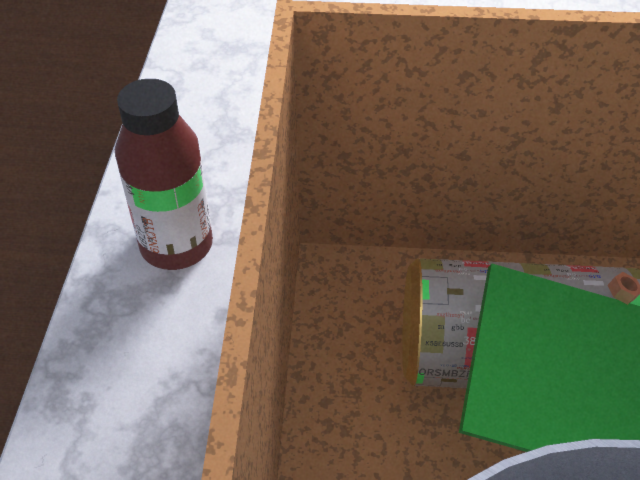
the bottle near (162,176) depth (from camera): 44.2 centimetres
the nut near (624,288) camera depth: 39.0 centimetres
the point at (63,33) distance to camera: 187.6 centimetres
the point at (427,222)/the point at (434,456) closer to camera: The point at (434,456)
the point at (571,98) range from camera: 41.4 centimetres
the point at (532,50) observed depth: 39.4 centimetres
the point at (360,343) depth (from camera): 46.5 centimetres
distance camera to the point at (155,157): 43.6 centimetres
